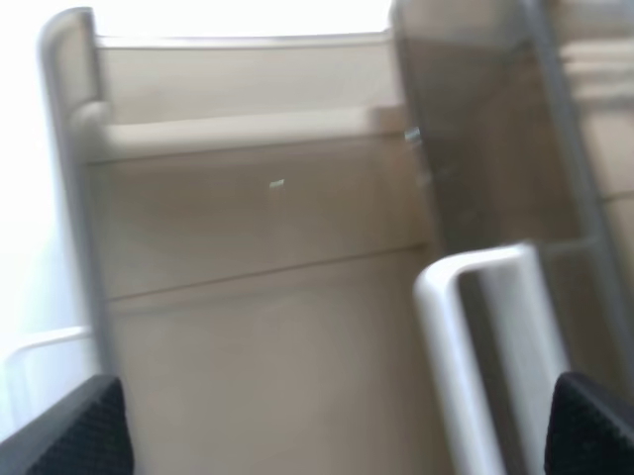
Query: How far is point column 586, row 385 away from point column 247, row 100?
A. 9.3 in
B. 6.1 in
Result: A
Query: I need to know which is nearer the camera, point column 238, row 460 or point column 586, row 385.
A. point column 238, row 460
B. point column 586, row 385
Result: B
Query: Point column 319, row 294 — depth?
A. 12.3 in
B. 3.6 in
C. 6.6 in
D. 1.9 in
Result: A
